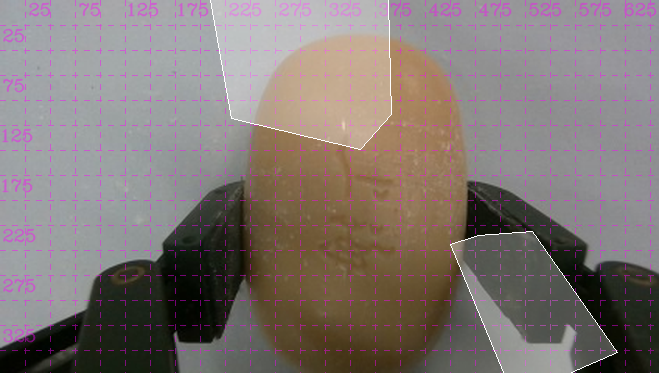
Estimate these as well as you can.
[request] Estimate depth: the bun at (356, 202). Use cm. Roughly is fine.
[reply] 7 cm.
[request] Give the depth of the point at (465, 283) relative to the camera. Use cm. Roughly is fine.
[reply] 10 cm.
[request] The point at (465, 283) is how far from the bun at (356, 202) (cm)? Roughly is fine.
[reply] 5 cm.
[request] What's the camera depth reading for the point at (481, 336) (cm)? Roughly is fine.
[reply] 11 cm.
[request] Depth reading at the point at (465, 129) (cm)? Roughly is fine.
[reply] 11 cm.
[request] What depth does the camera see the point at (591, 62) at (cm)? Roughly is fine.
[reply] 10 cm.
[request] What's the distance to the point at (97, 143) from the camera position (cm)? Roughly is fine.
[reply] 11 cm.
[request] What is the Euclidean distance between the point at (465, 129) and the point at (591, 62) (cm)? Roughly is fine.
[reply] 4 cm.
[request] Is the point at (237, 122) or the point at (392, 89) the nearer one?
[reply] The point at (392, 89).
